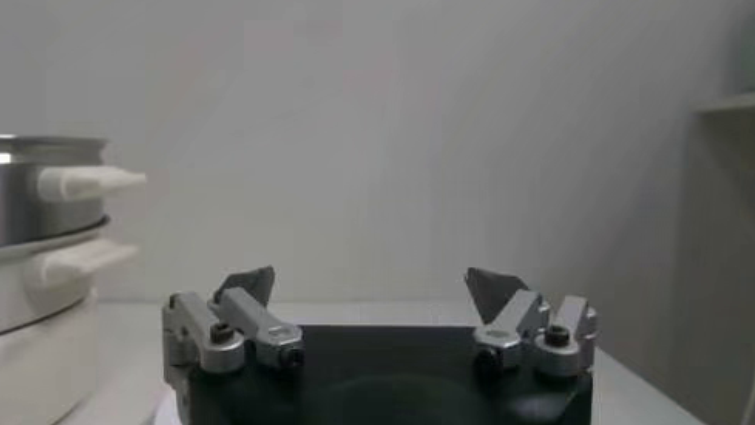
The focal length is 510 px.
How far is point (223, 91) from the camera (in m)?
0.712
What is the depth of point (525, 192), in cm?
75.8
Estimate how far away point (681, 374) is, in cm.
79.5
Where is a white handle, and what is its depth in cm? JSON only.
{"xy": [62, 265], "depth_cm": 34.7}
